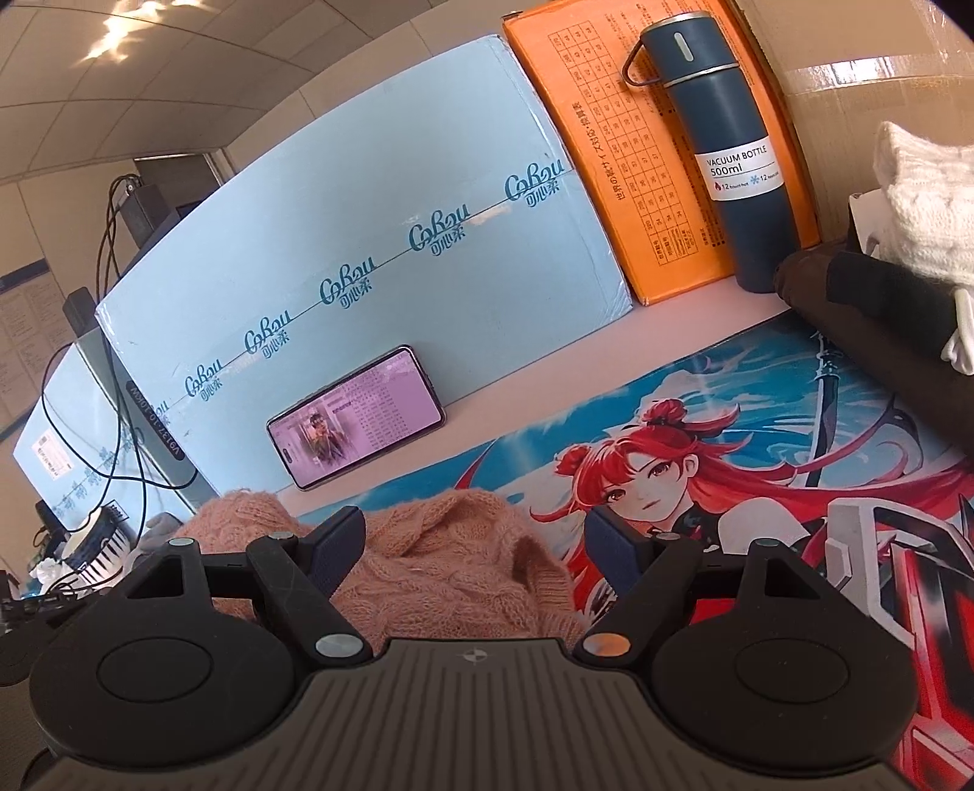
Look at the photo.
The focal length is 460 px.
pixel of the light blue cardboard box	(x=378, y=244)
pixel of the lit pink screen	(x=360, y=426)
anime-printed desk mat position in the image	(x=700, y=426)
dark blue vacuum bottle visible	YES
